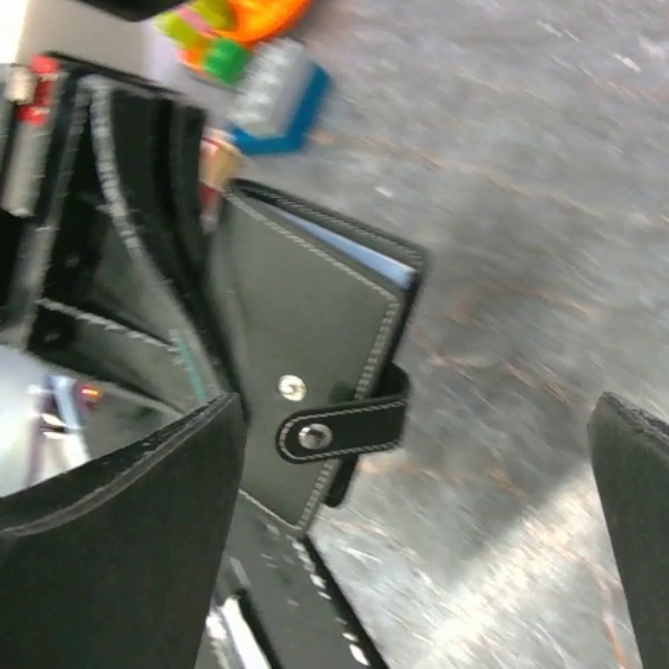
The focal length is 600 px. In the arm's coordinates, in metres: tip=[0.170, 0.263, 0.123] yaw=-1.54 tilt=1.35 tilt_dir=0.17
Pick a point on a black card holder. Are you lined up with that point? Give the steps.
Black card holder: pixel (312, 310)
Spot straight below the gripper: (572, 482)
Error right in the picture ≈ -0.041 m
Error up in the picture ≈ 0.039 m
Picture right, in the arm's axes = (cos(yaw), sin(yaw)) = (cos(-1.54), sin(-1.54)) = (0.031, -1.000)
Picture up, in the arm's axes = (-sin(yaw), cos(yaw)) = (1.000, 0.031)
Move = error right · picture right + error up · picture up = -0.041 · (0.031, -1.000) + 0.039 · (1.000, 0.031) = (0.038, 0.042) m
New position = tip + move = (0.170, 0.263) + (0.038, 0.042) = (0.208, 0.305) m
Distance to move = √(0.038² + 0.042²) = 0.057 m
Lined up (within 0.02 m)? 0.057 ≥ 0.02, so no
